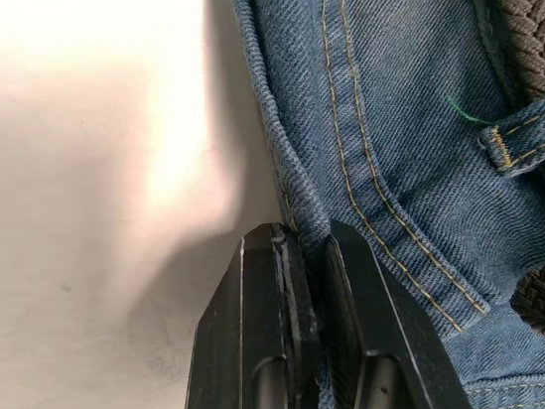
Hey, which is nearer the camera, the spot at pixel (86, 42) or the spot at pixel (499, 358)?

the spot at pixel (86, 42)

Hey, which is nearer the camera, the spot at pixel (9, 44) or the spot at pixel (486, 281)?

the spot at pixel (9, 44)

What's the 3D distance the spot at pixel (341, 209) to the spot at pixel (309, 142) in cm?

approximately 2 cm

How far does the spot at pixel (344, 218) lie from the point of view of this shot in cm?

approximately 10 cm

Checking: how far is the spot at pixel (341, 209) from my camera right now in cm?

approximately 10 cm

